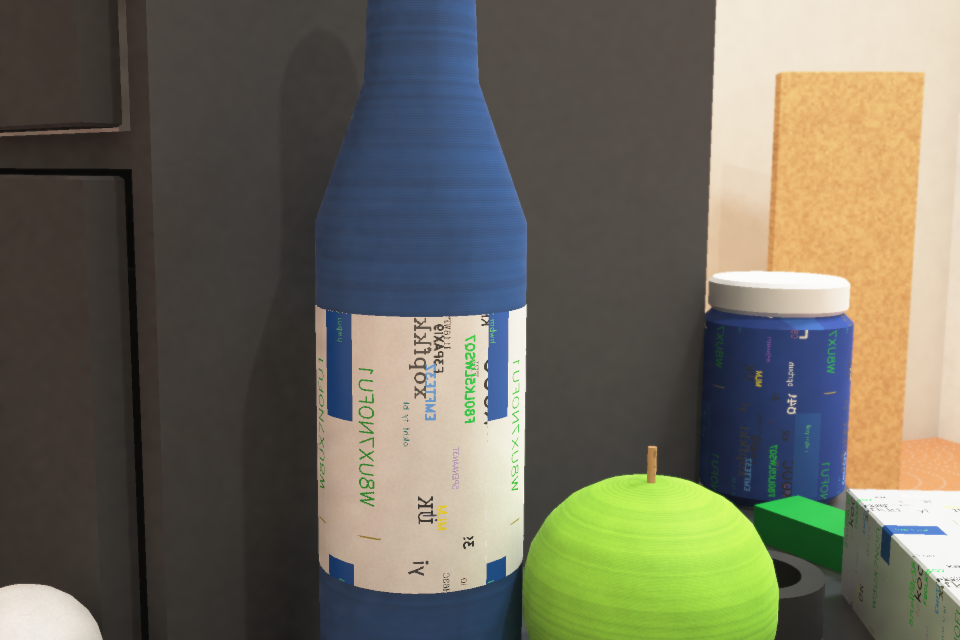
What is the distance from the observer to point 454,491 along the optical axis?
0.285 meters

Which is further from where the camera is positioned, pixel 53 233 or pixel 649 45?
pixel 649 45

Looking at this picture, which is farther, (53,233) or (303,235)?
(303,235)

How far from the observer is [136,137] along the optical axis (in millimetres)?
287

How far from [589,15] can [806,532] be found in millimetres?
221

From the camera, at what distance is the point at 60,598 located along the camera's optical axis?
28.3 cm

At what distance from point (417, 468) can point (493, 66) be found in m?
0.161

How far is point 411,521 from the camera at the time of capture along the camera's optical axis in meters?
0.285

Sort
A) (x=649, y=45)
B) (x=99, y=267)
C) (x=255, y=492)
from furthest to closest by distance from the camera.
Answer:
(x=649, y=45) > (x=255, y=492) > (x=99, y=267)

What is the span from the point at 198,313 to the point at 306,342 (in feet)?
0.130

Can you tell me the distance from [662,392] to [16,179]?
0.283m

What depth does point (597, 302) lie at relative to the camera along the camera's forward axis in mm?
436

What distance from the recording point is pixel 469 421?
28.4 centimetres

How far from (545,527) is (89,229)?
14.9 cm

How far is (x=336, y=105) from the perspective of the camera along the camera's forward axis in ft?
1.073

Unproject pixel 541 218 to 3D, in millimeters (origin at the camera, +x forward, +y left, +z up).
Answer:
(405, -23, 38)

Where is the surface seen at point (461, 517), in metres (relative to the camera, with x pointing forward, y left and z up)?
(0.287, 0.005, -0.053)

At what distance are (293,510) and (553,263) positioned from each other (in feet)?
0.472

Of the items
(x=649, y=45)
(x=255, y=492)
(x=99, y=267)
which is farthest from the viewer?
(x=649, y=45)

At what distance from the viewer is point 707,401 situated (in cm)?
50.2

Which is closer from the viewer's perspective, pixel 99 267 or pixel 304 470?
pixel 99 267

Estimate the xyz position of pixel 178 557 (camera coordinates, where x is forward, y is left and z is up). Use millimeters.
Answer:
(301, 85, -67)

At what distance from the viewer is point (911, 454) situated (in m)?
3.632
